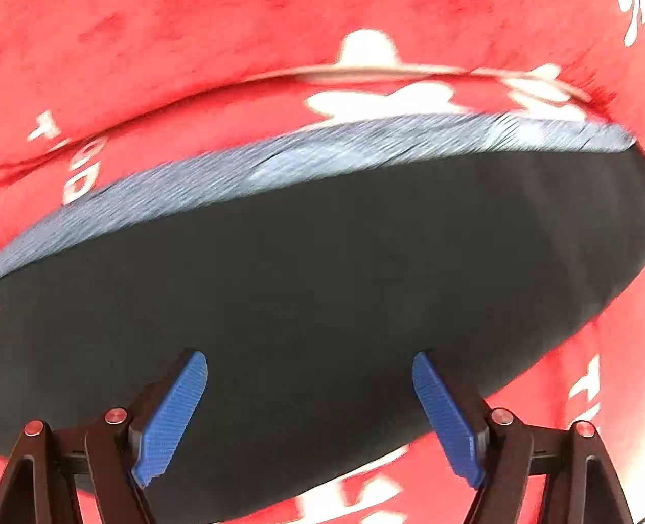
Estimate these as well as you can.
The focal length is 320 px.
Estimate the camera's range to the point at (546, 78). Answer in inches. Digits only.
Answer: 8.9
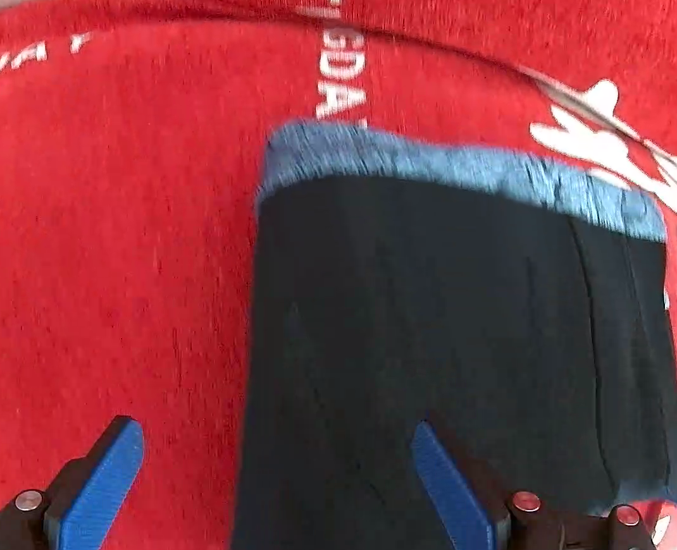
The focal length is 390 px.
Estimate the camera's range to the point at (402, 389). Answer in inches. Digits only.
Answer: 5.1
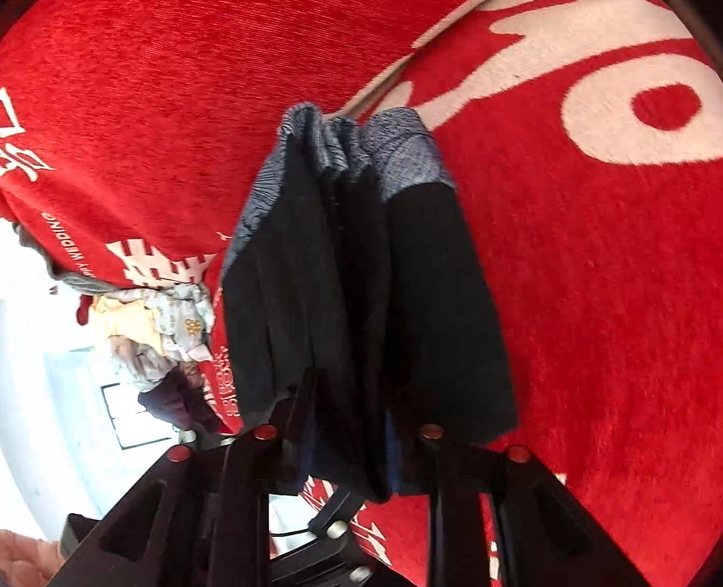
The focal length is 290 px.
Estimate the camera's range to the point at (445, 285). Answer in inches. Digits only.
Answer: 4.6
